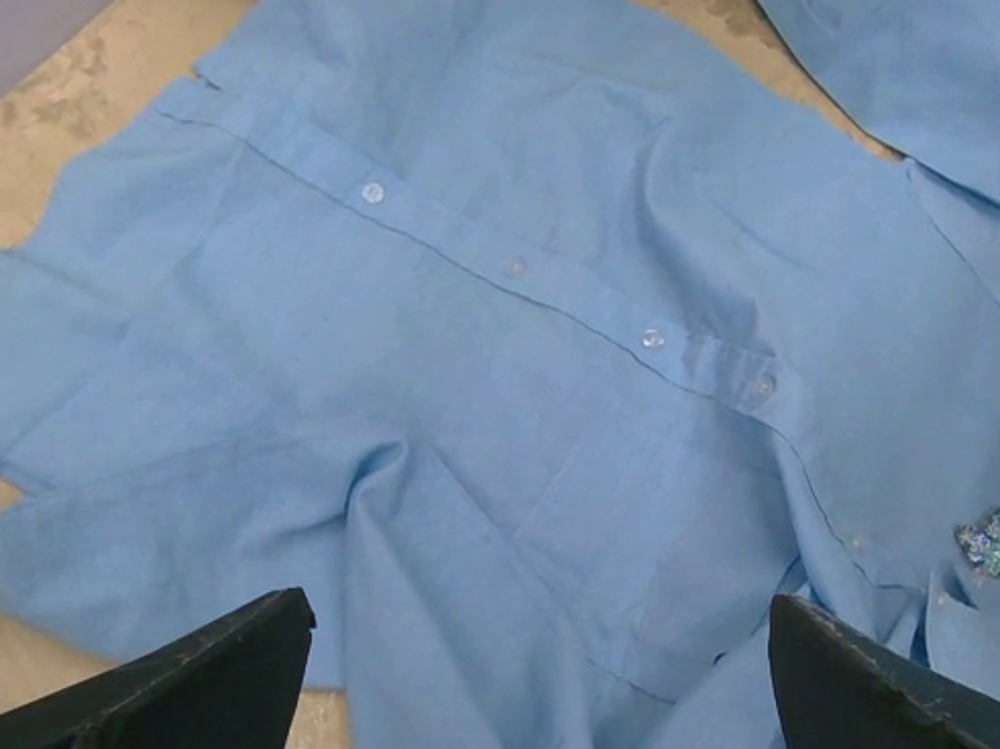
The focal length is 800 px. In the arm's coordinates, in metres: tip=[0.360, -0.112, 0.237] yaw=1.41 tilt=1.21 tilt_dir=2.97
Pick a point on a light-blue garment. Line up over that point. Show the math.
Light-blue garment: at (469, 316)
Spot straight below the gripper: (540, 707)
Error right in the picture ≈ -0.041 m
Error up in the picture ≈ 0.197 m
Picture right, in the arm's axes = (cos(yaw), sin(yaw)) = (cos(1.41), sin(1.41)) = (0.160, 0.987)
Picture up, in the arm's axes = (-sin(yaw), cos(yaw)) = (-0.987, 0.160)
Move = error right × picture right + error up × picture up = -0.041 × (0.160, 0.987) + 0.197 × (-0.987, 0.160) = (-0.201, -0.009) m
Goal = tip + move = (0.360, -0.112) + (-0.201, -0.009) = (0.159, -0.121) m
Length of the move = √((-0.201)² + (-0.009)²) = 0.201 m
Already lined up (within 0.02 m)? 0.201 ≥ 0.02, so no
